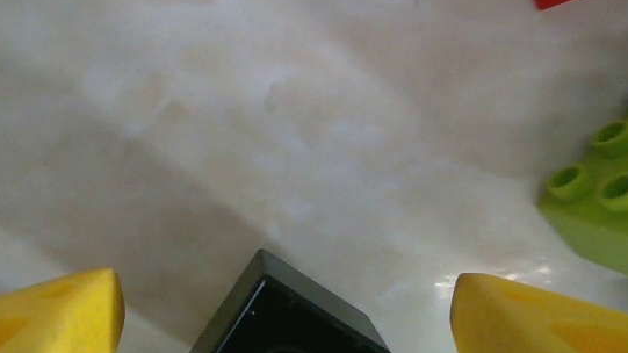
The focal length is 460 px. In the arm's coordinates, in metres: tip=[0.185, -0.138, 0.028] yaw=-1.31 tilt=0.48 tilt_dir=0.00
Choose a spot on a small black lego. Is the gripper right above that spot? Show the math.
Small black lego: at (268, 316)
Where the gripper would land: (287, 294)
Offset right in the picture ≈ -0.005 m
Offset up in the picture ≈ -0.003 m
Picture right, in the arm's axes = (cos(yaw), sin(yaw)) = (cos(-1.31), sin(-1.31)) = (0.258, -0.966)
Picture up, in the arm's axes = (-sin(yaw), cos(yaw)) = (0.966, 0.258)
Move = offset right × picture right + offset up × picture up = -0.005 × (0.258, -0.966) + (-0.003) × (0.966, 0.258) = (-0.004, 0.004) m
New position = tip + move = (0.185, -0.138) + (-0.004, 0.004) = (0.181, -0.134) m
Distance to move = √((-0.004)² + 0.004²) = 0.006 m
Lined up (within 0.02 m)? 0.006 < 0.02, so yes
